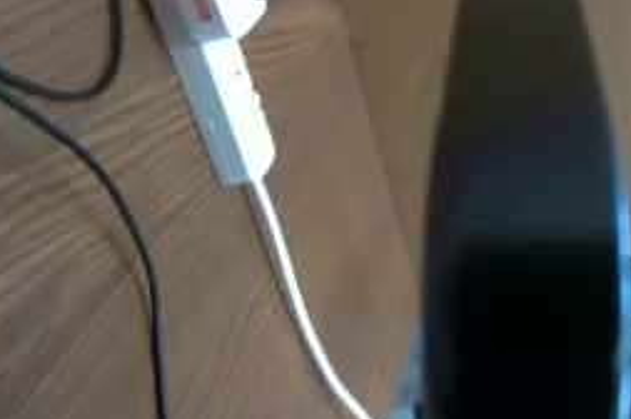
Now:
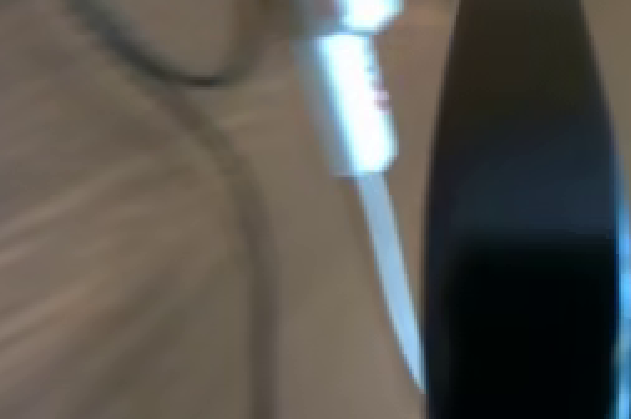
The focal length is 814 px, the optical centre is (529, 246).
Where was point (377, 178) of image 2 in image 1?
[261, 183]
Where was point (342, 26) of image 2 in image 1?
[217, 29]
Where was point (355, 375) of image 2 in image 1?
[259, 382]
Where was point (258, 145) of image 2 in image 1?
[135, 156]
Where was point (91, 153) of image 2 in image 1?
out of view
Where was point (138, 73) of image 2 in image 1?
out of view
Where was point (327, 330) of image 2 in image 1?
[226, 339]
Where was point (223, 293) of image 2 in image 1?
[108, 309]
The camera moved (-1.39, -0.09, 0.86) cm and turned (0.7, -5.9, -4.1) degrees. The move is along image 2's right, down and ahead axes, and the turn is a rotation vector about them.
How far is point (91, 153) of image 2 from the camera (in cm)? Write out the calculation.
In image 1: out of view, so can't triangulate
Depth ≈ 35.3 cm
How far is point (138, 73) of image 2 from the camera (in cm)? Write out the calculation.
In image 1: out of view, so can't triangulate
Depth ≈ 38.8 cm
